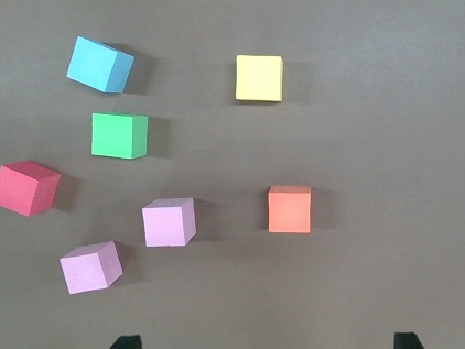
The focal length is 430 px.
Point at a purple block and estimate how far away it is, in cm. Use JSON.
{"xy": [170, 218], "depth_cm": 62.9}
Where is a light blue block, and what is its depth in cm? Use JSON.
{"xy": [99, 66], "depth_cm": 59.4}
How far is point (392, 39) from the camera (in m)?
0.630
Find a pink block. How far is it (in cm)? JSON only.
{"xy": [25, 185], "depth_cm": 62.8}
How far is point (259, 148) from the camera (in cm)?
67.0
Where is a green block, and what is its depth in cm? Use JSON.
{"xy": [119, 134], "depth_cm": 61.2}
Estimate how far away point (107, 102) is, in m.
0.664
